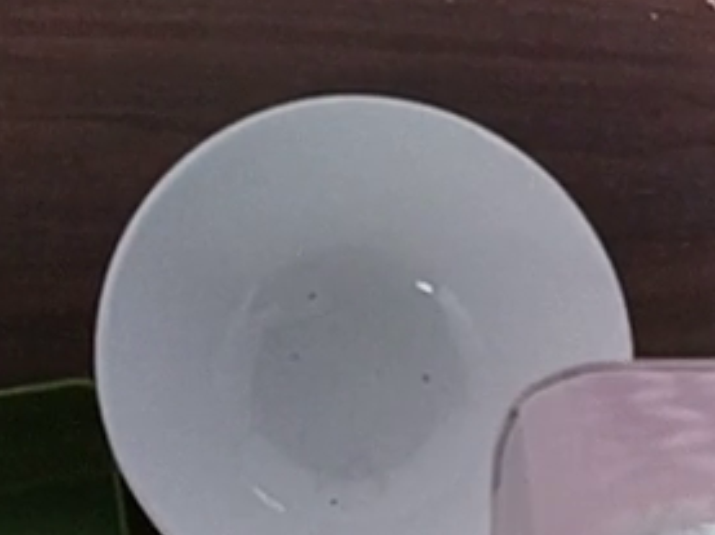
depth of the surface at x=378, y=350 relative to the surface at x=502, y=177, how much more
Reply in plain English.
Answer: That's about 1.3 inches.
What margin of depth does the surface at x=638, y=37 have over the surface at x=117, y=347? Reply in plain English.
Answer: About 5.1 inches.
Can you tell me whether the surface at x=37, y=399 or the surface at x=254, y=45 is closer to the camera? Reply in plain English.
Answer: The nearer one is the surface at x=37, y=399.
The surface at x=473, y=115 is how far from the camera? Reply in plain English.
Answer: Estimated at 11.1 inches.
